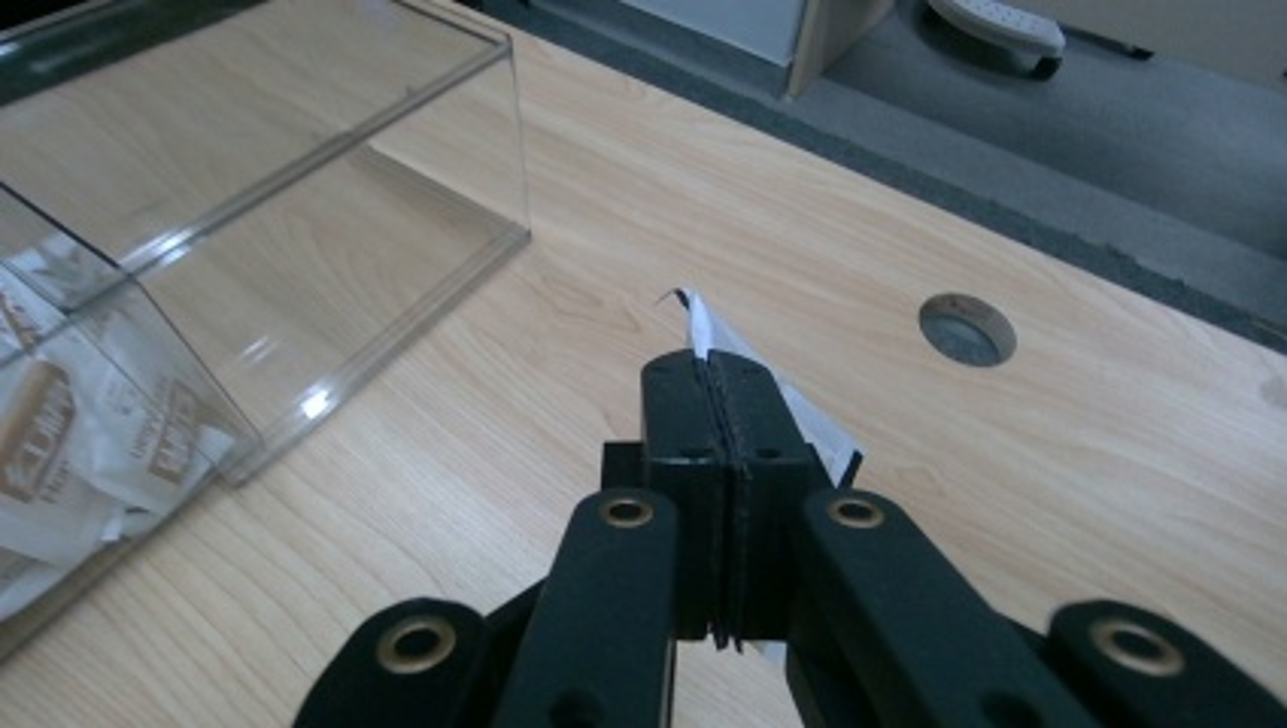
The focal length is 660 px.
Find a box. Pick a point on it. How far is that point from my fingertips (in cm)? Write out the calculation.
Where the fingertips would meet: pixel (694, 402), depth ≈ 11.2 cm
Box: pixel (247, 316), depth ≈ 23.0 cm
Forward = object depth - fingertip depth = 23.0 - 11.2 = 11.8 cm
Right of the fingertips ≈ -14.7 cm
Down from the fingertips ≈ -2.3 cm
Total distance = sqrt(forward^2 + right^2 + down^2) = sqrt(11.8^2 + (-14.7)^2 + (-2.3)^2) = 19.0 cm
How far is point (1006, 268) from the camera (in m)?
0.369
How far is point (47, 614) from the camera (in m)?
0.228
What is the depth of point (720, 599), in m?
0.083
